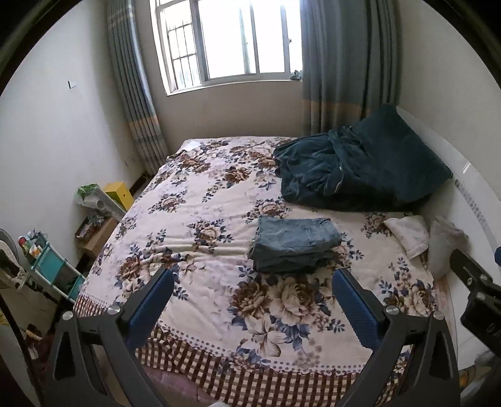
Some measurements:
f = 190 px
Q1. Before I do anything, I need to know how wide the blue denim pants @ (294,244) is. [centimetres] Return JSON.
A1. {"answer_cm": 29.2}

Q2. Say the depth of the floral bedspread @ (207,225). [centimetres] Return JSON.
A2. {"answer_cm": 90.7}

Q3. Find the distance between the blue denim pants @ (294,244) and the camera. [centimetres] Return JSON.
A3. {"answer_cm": 65.8}

